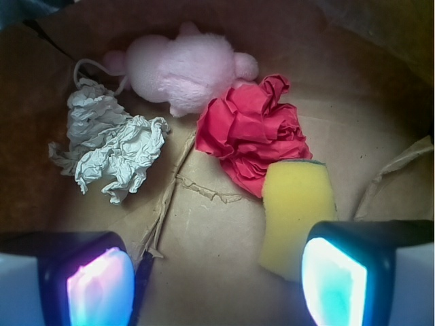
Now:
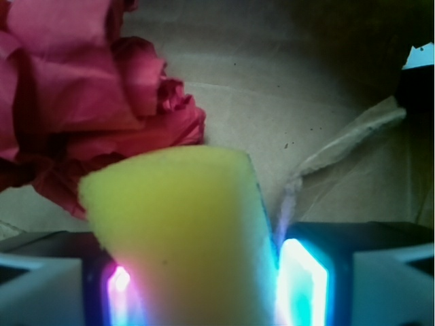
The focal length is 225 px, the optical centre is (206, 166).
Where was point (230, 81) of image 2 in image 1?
[329, 117]
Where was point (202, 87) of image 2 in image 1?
[312, 120]
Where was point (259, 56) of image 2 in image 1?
[347, 102]
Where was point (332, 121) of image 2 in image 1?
[389, 143]
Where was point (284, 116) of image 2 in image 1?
[361, 139]
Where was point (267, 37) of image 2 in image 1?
[353, 92]
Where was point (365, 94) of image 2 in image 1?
[411, 128]
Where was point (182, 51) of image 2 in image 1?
[300, 98]
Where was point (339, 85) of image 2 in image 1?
[395, 122]
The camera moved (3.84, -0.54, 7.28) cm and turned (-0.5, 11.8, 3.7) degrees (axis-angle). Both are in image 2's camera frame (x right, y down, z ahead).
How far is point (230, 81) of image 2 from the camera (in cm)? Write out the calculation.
Match in image 1: (329, 117)
Lens distortion: small
Corrected for the turn = (329, 117) rotated by (0.5, -11.8, -3.7) degrees = (271, 113)
Parallax in x = 271 - 230 = 41 px
Pixels from centre = 271 - 206 = 65 px
Depth = (focal length × move right - pixels from centre × move ahead) / parallax = (225 × 3.84 - 65 × 7.28) / 41 = (864 - 473.2) / 41 = 390.8 / 41 = 9.5 cm
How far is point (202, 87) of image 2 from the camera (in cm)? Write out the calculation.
Match in image 1: (312, 120)
Lens distortion: small
Corrected for the turn = (312, 120) rotated by (0.5, -11.8, -3.7) degrees = (257, 116)
Parallax in x = 257 - 202 = 55 px
Pixels from centre = 257 - 206 = 51 px
Depth = (focal length × move right - pixels from centre × move ahead) / parallax = (225 × 3.84 - 51 × 7.28) / 55 = (864 - 371.28) / 55 = 492.72 / 55 = 9.0 cm
